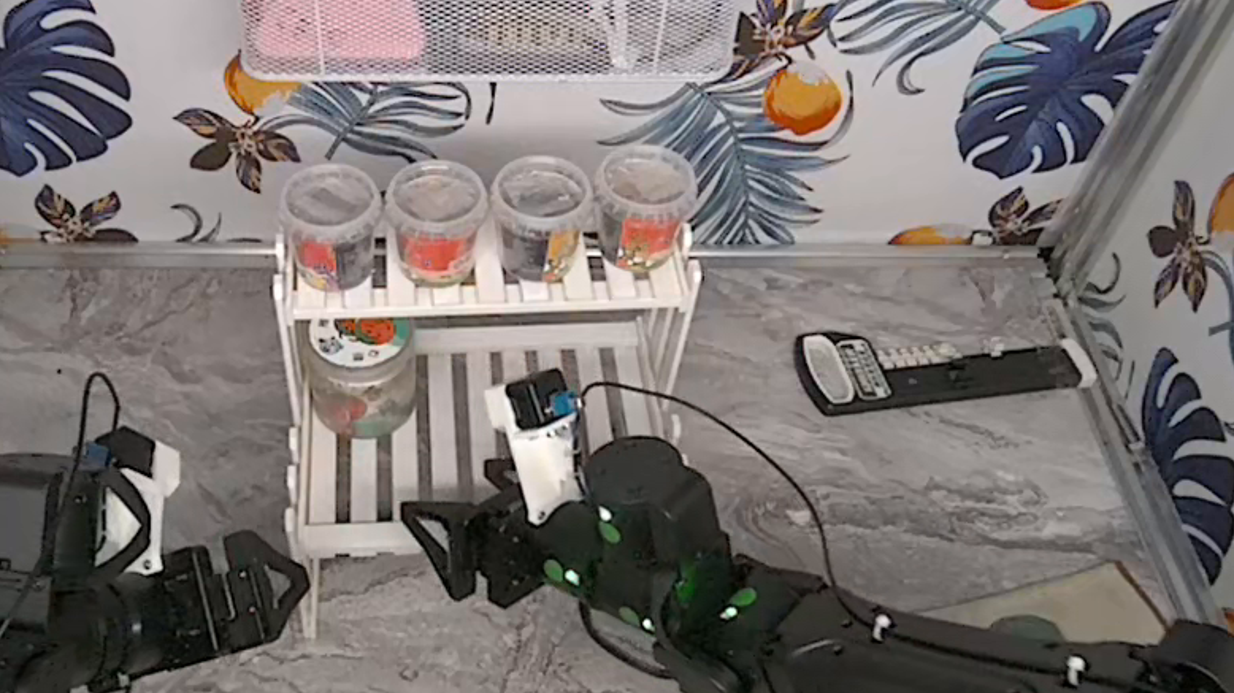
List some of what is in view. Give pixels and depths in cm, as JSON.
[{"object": "clear seed container dark seeds", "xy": [544, 203], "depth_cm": 80.1}, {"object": "clear seed container front", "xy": [436, 211], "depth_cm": 79.5}, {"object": "pink triangular packet", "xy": [348, 0], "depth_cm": 96.2}]
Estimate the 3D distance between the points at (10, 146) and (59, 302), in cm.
16.0
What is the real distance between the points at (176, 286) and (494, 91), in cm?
38.1
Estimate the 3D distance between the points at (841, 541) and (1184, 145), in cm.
50.4
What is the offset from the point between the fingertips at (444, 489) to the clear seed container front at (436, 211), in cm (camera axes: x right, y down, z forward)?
-0.5, -19.0, -4.6
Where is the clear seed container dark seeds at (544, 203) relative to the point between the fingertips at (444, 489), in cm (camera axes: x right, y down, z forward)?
6.8, -19.7, -4.1
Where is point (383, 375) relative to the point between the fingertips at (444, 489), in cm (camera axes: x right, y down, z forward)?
-4.6, -8.2, 3.8
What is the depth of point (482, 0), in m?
0.964
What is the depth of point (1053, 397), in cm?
113.3
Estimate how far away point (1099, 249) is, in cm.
122.2
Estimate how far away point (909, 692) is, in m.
0.559
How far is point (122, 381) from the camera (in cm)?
114.2
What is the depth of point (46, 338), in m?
1.176
